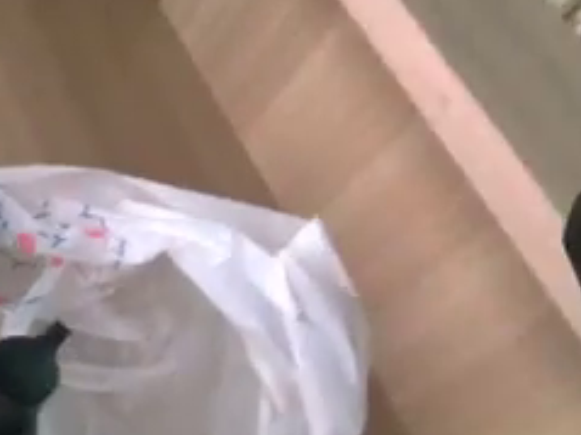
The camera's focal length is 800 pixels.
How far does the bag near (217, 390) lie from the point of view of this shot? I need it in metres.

Looks like 0.475 metres.

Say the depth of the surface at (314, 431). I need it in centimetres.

Close to 40.8 centimetres.

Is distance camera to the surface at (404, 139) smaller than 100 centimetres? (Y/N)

Y

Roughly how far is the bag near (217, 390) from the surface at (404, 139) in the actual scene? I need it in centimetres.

The distance is about 23.0 centimetres.

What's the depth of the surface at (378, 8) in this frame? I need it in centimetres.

Depth: 40.6 centimetres.

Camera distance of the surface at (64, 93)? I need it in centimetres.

That's 60.3 centimetres.

